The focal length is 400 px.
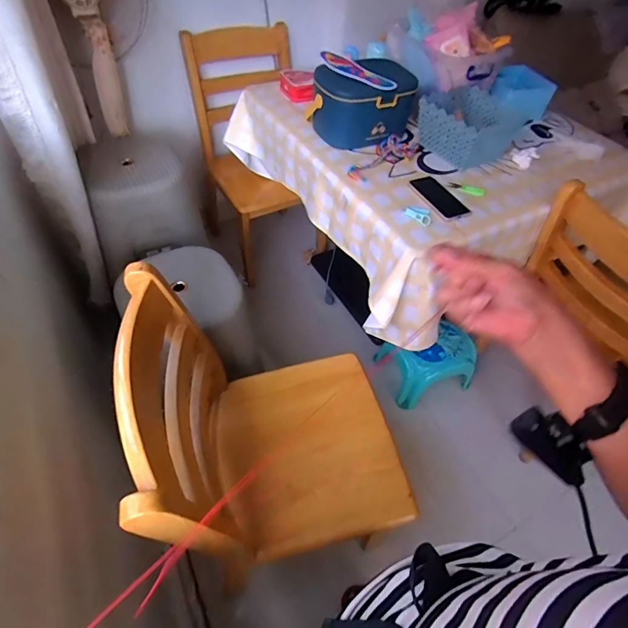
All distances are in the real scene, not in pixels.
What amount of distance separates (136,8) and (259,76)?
1.596 ft

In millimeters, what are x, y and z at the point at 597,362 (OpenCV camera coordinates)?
(242, 42, 343)

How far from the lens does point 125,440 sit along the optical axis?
0.51 meters

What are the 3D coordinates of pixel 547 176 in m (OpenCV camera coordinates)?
(0.655, -0.386, 1.126)

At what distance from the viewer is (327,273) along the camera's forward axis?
72.21 inches

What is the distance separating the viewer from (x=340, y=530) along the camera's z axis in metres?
0.82

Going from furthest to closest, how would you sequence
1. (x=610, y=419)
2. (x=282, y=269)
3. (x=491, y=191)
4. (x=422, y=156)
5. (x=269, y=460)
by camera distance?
1. (x=282, y=269)
2. (x=422, y=156)
3. (x=491, y=191)
4. (x=269, y=460)
5. (x=610, y=419)

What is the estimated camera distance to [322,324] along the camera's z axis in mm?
1838

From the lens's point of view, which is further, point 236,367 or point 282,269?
point 282,269

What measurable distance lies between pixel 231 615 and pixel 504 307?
117.0 centimetres

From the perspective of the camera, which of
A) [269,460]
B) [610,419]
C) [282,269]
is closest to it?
[610,419]

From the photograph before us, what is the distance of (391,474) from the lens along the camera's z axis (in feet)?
3.12

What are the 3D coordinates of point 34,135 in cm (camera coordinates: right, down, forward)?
(-63.2, -40.4, 90.8)

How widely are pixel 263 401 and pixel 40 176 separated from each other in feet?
2.58

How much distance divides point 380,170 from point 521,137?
567mm

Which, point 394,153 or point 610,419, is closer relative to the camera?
point 610,419

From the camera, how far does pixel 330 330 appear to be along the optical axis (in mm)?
1826

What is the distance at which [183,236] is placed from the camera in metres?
1.20

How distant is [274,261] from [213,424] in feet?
3.42

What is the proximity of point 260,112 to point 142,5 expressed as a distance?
0.50 m

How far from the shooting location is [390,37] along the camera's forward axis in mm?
1278

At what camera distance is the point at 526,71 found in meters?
1.32

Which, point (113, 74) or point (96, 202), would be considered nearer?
point (96, 202)
